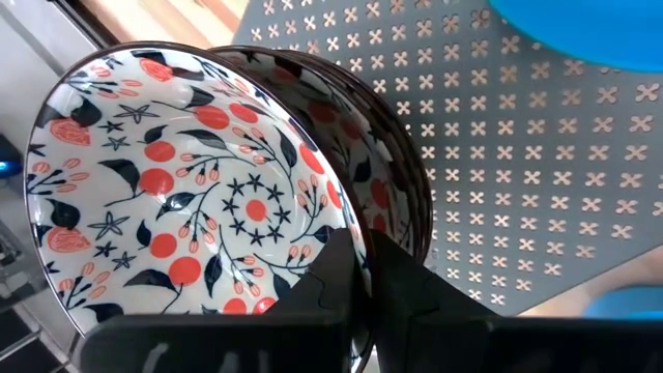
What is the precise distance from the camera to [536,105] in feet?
0.495

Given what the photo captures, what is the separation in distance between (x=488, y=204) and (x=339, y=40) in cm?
11.9

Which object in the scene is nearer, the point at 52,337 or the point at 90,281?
the point at 90,281

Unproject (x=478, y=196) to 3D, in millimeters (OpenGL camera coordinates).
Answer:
(76, -4, -177)

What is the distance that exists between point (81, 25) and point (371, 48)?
45.2cm

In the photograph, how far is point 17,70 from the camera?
1.976m

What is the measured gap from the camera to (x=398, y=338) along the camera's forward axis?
2.66 inches

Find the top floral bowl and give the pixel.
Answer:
[188, 197]

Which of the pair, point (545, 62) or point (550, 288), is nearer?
point (545, 62)

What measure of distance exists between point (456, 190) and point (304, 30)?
124mm

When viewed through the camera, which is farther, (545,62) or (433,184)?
(433,184)

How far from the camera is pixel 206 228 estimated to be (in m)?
0.170

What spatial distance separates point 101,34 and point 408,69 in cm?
44.8

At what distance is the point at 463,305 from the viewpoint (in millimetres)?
61

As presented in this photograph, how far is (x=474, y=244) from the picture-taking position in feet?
0.615

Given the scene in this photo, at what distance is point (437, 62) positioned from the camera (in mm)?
164

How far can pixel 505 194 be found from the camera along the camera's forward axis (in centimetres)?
17.0

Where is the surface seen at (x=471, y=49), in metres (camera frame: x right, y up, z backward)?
(0.064, 0.065, -0.155)
